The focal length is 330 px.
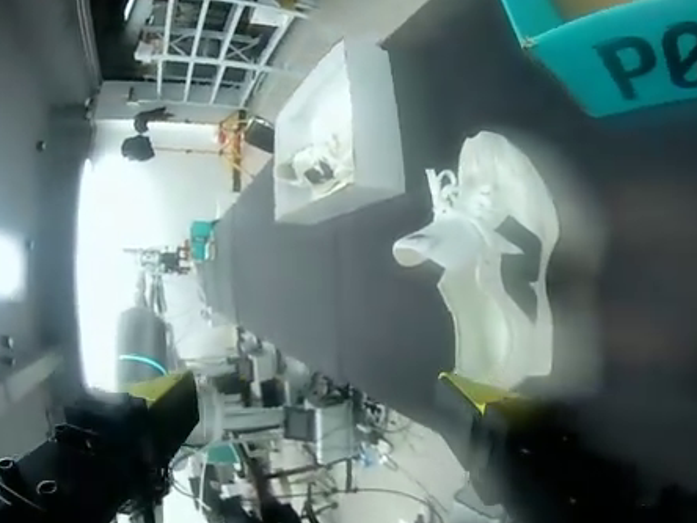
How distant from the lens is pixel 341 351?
0.731 m

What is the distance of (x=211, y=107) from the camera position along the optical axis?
13.985 feet

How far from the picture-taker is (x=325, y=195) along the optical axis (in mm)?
562

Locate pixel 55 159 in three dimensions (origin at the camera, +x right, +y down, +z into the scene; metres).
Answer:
(-3.992, -1.411, 3.064)

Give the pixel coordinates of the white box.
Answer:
(341, 128)

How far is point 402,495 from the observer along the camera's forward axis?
5.364 feet

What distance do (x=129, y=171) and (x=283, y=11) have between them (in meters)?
2.960

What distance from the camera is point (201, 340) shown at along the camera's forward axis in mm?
3919

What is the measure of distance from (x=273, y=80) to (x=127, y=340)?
4002 millimetres

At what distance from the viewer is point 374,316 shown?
622 millimetres

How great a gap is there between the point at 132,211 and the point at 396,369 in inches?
174.31

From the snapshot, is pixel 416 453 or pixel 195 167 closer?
pixel 416 453

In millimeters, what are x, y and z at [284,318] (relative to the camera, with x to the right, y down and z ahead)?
(-205, 185, 1054)

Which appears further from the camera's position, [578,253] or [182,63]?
[182,63]

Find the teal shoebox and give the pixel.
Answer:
(645, 5)

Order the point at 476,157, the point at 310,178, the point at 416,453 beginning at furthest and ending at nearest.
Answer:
the point at 416,453
the point at 310,178
the point at 476,157

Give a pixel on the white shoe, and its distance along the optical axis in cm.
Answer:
(496, 270), 28.9 cm

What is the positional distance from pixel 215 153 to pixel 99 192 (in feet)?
5.906

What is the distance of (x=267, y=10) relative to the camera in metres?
2.521

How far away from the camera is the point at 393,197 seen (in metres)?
0.561
